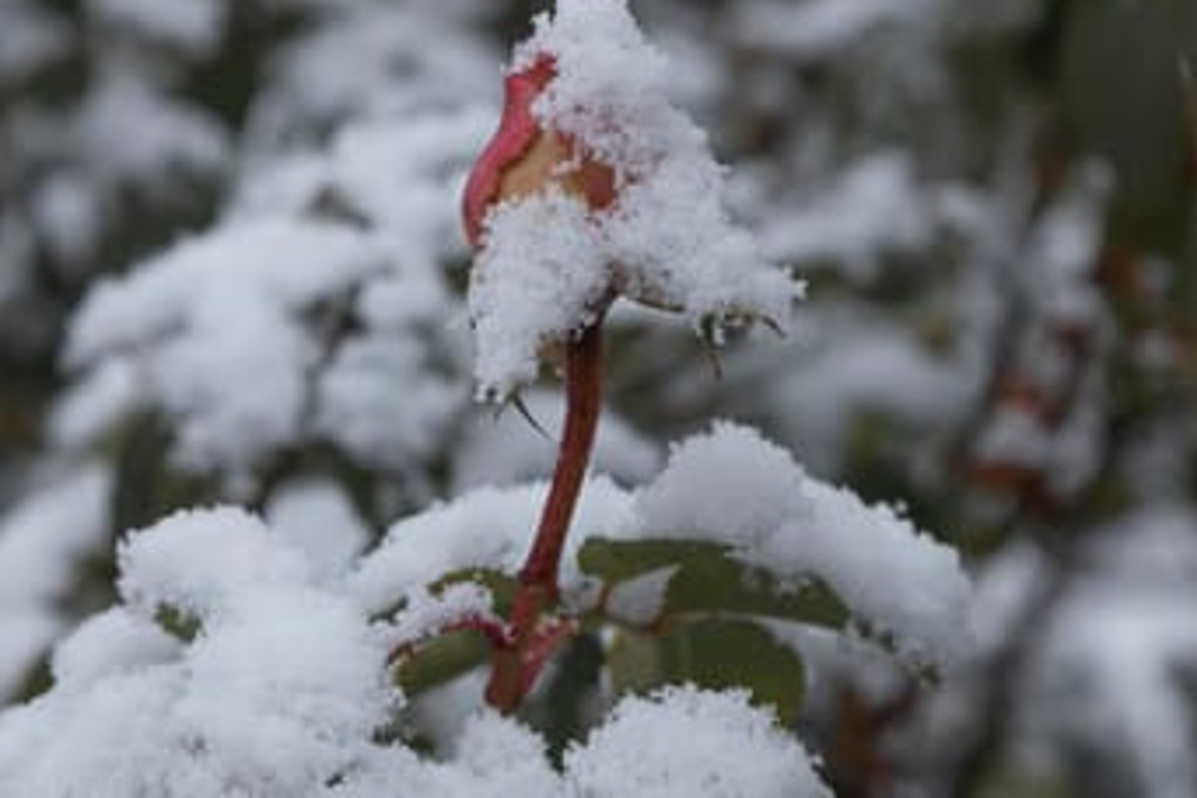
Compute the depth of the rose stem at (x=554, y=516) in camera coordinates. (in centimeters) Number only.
36.0
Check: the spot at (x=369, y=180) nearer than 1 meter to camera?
Yes.
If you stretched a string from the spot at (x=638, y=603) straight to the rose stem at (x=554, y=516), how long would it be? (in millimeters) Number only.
28
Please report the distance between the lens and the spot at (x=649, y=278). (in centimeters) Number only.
34.8
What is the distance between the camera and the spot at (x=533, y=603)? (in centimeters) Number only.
36.4
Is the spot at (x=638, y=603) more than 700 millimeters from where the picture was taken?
No.
